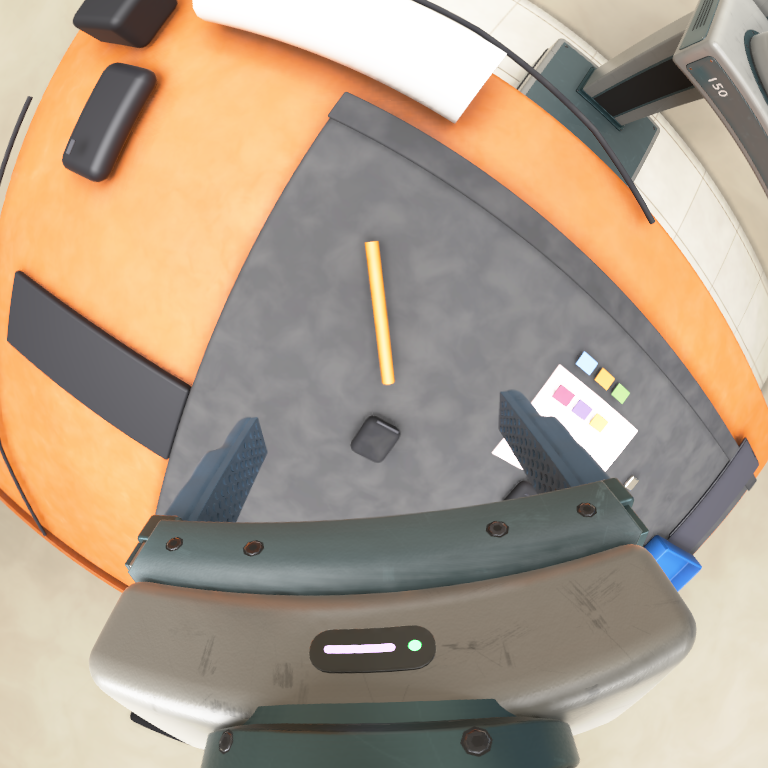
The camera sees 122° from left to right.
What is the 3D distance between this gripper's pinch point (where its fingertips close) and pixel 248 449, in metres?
0.059

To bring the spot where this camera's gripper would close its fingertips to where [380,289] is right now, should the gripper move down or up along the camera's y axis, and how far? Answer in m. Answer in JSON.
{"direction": "up", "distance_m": 0.126}

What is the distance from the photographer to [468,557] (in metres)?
0.060

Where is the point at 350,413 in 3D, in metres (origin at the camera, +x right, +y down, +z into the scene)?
(-0.044, 0.039, 0.475)

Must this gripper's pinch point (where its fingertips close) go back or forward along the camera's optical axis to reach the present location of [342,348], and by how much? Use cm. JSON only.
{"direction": "forward", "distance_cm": 27.9}

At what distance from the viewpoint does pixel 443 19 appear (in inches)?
9.18

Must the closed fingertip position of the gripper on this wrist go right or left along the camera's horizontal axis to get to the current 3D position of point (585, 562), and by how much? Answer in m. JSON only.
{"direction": "right", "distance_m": 0.039}

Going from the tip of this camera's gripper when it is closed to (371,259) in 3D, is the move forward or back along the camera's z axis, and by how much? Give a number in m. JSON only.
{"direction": "forward", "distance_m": 0.225}

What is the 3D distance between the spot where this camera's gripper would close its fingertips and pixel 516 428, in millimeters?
61

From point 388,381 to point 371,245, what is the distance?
16.4 cm

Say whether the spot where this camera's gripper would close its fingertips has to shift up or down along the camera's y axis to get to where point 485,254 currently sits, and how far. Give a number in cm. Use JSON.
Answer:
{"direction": "up", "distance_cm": 17.3}

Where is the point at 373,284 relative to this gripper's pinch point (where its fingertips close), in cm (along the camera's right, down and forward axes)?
(-1.0, -13.1, 23.6)

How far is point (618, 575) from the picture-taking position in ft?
0.157

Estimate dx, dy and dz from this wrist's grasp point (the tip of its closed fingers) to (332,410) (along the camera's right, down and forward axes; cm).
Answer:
(-6.6, 1.7, 30.9)

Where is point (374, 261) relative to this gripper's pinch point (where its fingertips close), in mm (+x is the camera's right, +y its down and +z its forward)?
(-9, -155, 226)

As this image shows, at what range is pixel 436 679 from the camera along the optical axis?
38 millimetres

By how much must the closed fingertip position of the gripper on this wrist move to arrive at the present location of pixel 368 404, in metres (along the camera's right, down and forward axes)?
(-0.018, 0.009, 0.307)

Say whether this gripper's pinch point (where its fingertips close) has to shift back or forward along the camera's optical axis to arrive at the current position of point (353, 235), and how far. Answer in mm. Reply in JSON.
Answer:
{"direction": "forward", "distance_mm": 228}
